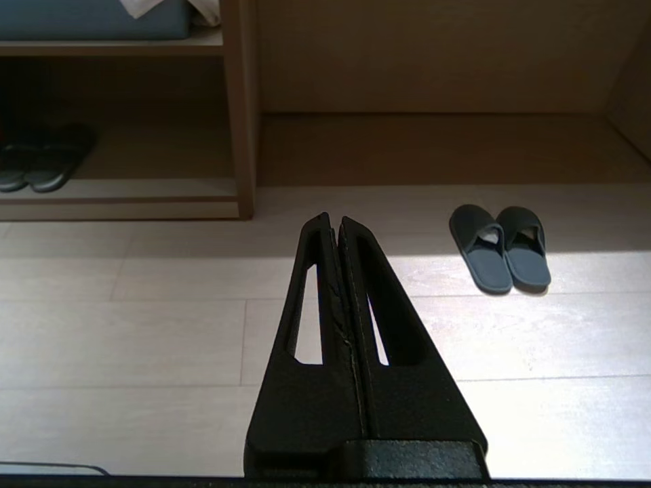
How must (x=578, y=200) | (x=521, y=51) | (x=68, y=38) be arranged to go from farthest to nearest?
(x=521, y=51)
(x=578, y=200)
(x=68, y=38)

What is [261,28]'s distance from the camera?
4.182 ft

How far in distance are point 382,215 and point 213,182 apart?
43.1 cm

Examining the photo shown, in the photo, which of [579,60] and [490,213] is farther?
[579,60]

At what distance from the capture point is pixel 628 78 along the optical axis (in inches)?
55.61

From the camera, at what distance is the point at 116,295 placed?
0.907 metres

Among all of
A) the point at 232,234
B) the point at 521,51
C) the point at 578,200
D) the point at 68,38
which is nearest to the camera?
the point at 68,38

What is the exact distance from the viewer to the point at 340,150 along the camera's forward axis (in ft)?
4.360

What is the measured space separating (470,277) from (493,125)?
698mm

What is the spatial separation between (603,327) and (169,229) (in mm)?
982

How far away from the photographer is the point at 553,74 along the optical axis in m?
1.434

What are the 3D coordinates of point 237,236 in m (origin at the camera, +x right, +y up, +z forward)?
(-0.213, 0.019, 1.055)

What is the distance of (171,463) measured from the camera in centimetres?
68.1

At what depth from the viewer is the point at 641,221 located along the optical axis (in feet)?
3.797

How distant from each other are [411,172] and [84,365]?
945 millimetres

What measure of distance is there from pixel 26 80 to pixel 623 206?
1.754 m

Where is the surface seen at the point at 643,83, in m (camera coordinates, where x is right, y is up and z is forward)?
(0.956, 0.485, 1.360)

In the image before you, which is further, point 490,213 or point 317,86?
point 317,86

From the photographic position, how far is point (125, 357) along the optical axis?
0.805 m

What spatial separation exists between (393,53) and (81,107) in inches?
38.36

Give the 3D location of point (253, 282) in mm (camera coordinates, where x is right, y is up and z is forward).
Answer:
(-159, -84, 957)

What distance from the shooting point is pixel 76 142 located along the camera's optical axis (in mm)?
1119

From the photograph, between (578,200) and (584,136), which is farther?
(584,136)
